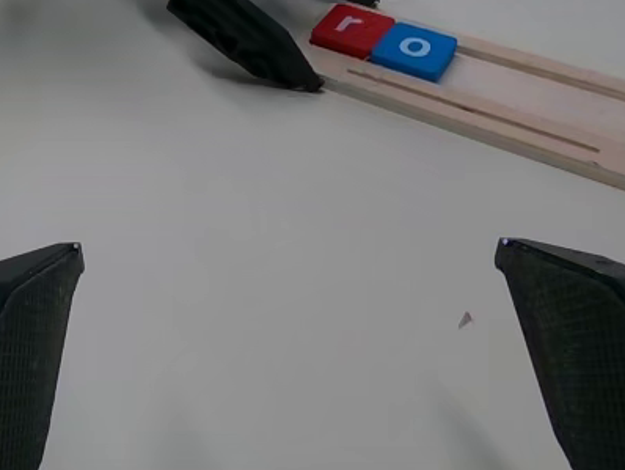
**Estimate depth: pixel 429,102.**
From where the picture was taken, pixel 429,102 is about 259mm away.

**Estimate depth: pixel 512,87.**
From where the picture was taken, pixel 512,87 is about 274mm away.

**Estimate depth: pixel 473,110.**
From where the picture was taken, pixel 473,110 is about 258mm away.

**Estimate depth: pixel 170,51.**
From where the picture was taken, pixel 170,51 is about 283mm away.

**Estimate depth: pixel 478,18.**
From where the picture was taken, pixel 478,18 is about 308mm away.

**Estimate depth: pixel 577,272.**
From where the picture was taken, pixel 577,272 is about 88mm away.

